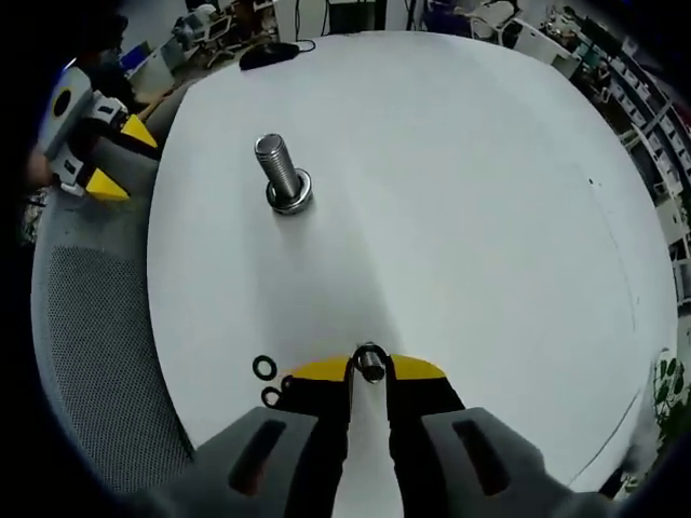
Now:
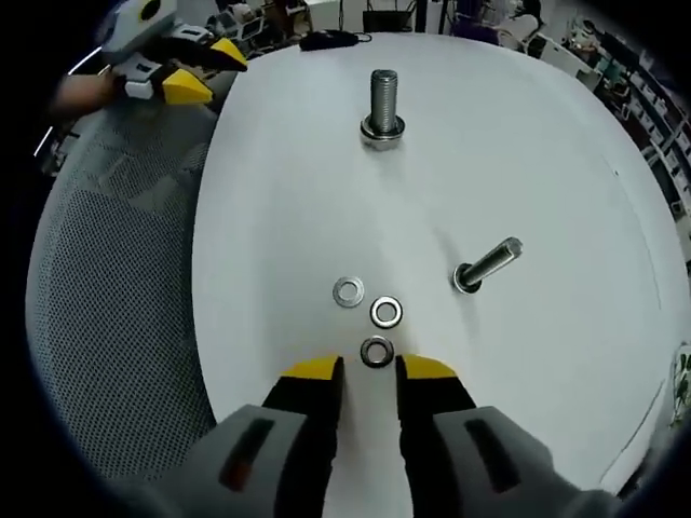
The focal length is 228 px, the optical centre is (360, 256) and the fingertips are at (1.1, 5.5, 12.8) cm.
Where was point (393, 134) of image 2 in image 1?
[296, 200]
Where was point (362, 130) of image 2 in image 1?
[268, 196]
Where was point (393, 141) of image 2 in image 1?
[301, 204]
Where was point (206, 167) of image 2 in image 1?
[150, 231]
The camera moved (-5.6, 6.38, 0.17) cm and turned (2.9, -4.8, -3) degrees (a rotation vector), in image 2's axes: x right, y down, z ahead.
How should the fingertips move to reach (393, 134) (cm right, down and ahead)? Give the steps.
Same point in image 1: (296, 200)
Lens distortion: too large to triangulate
Depth by eye ≈ 16.3 cm
Right of the camera ≈ 2.7 cm
Down from the camera ≈ -9.9 cm
From the fingertips = (right, down, depth) - fingertips = (2.7, -9.9, 16.3) - (1.1, 5.5, 12.8) = (1.6, -15.4, 3.5) cm
Between the fingers? no
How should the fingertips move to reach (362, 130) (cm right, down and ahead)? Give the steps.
Same point in image 1: (268, 196)
Lens distortion: too large to triangulate
Depth by eye ≈ 16.9 cm
Right of the camera ≈ 0.2 cm
Down from the camera ≈ -10.6 cm
From the fingertips = (right, down, depth) - fingertips = (0.2, -10.6, 16.9) - (1.1, 5.5, 12.8) = (-0.9, -16.1, 4.1) cm
Between the fingers? no
